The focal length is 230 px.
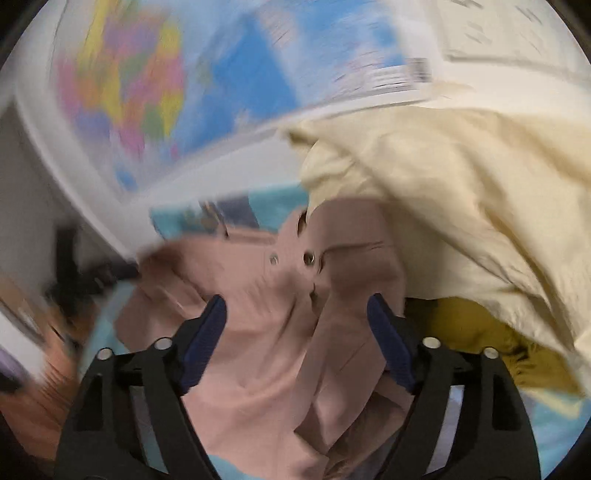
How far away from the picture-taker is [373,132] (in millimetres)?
151

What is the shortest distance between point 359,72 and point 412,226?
0.17 metres

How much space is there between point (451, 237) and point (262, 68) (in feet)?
0.82

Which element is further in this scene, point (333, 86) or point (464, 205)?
point (333, 86)

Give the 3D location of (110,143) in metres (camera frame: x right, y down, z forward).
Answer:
(-0.474, -0.245, 0.409)

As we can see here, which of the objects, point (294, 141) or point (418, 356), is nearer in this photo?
point (418, 356)

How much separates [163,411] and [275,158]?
1.009 ft

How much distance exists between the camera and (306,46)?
0.17 m

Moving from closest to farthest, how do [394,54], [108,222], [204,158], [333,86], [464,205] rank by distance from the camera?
[464,205] → [394,54] → [333,86] → [204,158] → [108,222]

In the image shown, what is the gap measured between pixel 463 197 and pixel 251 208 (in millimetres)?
325

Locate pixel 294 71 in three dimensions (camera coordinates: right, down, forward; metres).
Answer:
(-0.001, -0.182, 0.200)

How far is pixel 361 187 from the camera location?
163mm

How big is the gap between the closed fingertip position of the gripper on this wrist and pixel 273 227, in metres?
0.26

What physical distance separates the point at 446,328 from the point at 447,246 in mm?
81

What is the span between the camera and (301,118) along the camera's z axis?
24.5 centimetres

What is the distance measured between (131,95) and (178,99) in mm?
139

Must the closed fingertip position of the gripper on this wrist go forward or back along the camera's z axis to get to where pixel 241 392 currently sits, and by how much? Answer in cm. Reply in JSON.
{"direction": "forward", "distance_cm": 4.2}

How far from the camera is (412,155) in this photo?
12.5cm

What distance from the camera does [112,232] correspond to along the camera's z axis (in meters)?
1.00

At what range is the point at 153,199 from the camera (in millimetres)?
527

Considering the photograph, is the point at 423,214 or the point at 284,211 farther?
the point at 284,211

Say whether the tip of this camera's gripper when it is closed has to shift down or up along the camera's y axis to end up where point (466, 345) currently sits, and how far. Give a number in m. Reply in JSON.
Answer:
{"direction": "down", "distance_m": 0.048}

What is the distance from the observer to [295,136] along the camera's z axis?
229mm

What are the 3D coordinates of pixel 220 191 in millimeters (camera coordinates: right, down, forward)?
(-138, -87, 402)

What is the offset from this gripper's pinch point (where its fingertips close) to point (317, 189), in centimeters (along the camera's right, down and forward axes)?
(1.8, -7.9, 6.6)

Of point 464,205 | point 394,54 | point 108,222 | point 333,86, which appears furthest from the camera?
point 108,222

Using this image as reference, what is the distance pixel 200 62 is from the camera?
0.698 feet
